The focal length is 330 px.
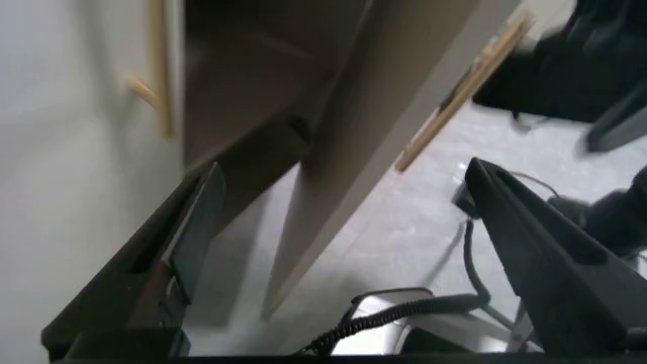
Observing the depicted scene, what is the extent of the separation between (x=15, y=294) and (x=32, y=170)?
0.536ft

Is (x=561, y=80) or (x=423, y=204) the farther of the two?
(x=423, y=204)

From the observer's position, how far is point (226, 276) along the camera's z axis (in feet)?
2.413

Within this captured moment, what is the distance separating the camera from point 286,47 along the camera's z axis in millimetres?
616

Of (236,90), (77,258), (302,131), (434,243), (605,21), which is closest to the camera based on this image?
(605,21)

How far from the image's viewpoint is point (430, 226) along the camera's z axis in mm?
1043

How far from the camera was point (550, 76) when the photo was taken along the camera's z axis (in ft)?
0.770

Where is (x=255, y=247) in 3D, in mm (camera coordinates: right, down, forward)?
(-162, 147, 799)

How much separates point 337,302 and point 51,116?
0.702 m

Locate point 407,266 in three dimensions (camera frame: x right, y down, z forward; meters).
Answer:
(0.244, 0.227, 0.937)

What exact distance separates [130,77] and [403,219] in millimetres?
881

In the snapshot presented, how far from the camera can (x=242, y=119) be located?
484 millimetres

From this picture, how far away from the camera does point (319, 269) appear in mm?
833

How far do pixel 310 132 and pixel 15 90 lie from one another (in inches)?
23.20

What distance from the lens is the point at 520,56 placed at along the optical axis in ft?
0.805

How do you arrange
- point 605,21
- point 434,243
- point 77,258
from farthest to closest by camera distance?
1. point 434,243
2. point 77,258
3. point 605,21

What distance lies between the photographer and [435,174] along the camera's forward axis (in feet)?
3.888

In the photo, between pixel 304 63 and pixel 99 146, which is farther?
pixel 304 63

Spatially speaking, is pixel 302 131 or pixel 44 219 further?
pixel 302 131

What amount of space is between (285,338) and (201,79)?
545mm

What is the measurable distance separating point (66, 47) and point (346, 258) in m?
0.762

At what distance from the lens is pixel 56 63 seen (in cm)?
20.0

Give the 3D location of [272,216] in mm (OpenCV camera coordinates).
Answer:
(-130, 79, 861)
